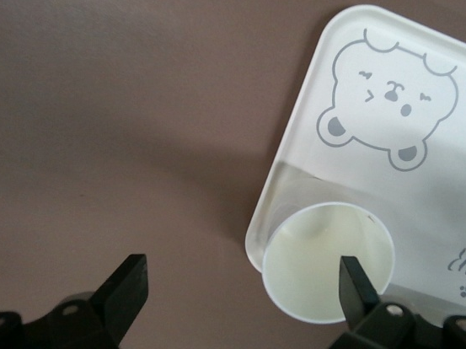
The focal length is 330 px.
Input: In your own frame, how far and which ways do you need to move to touch the tray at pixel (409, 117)? (Unit: metres) Digits only. Positive means right and down and forward.
Output: 0.124, -0.080, 0.097
Input: In this image, is the white cup less than 0.2 m from the tips of the fingers? Write 1 for yes and 0 for no.
Output: 1
